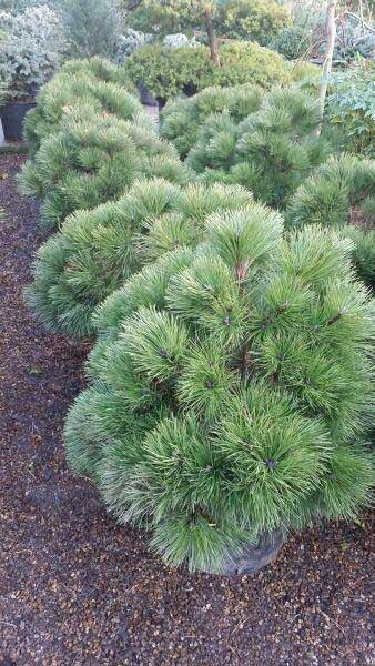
1. The black plastic nursery pot near 252,555 — depth? (in m)
2.36
